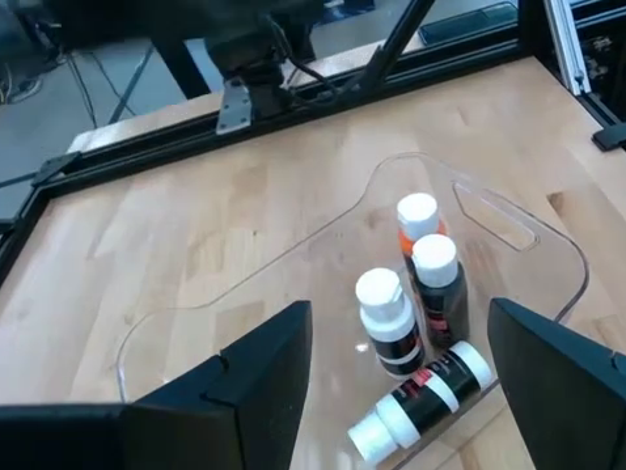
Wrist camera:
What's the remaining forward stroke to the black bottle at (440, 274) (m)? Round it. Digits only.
0.12
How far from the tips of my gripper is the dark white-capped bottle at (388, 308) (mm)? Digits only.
127
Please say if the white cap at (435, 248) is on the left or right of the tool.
right
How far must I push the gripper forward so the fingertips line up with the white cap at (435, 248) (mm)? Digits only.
125
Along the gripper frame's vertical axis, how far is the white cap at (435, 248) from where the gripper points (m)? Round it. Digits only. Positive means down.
0.03
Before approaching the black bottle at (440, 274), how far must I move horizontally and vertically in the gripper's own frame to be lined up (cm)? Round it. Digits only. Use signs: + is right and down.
4, 4
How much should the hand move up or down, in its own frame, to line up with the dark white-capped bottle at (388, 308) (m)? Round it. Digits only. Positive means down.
0.06
